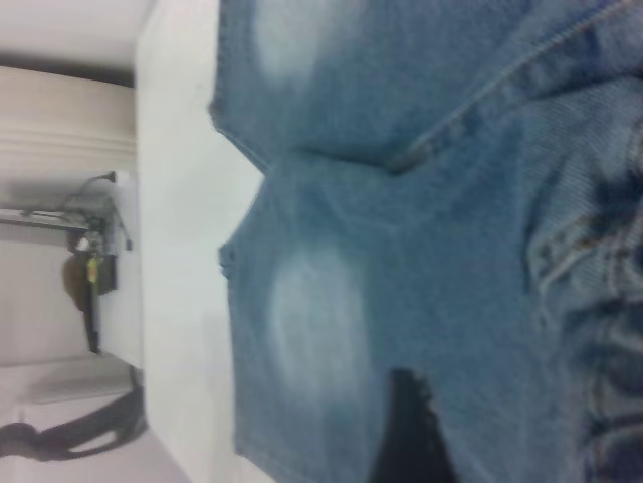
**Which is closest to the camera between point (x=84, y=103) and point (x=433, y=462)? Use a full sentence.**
In the depth comparison of point (x=84, y=103) and point (x=433, y=462), the closer one is point (x=433, y=462).

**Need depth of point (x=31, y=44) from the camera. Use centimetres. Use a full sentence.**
Point (x=31, y=44) lies at roughly 88.1 centimeters from the camera.

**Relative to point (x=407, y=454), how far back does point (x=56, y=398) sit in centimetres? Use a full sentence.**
The front-to-back separation from point (x=407, y=454) back to point (x=56, y=398) is 231.8 centimeters.

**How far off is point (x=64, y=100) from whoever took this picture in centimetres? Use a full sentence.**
The depth of point (x=64, y=100) is 93.0 centimeters.

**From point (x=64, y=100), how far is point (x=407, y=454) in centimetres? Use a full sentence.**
Measured point to point, point (x=64, y=100) and point (x=407, y=454) are 95.8 centimeters apart.

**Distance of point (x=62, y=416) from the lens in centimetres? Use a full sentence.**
From where the picture was taken, point (x=62, y=416) is about 239.7 centimeters away.

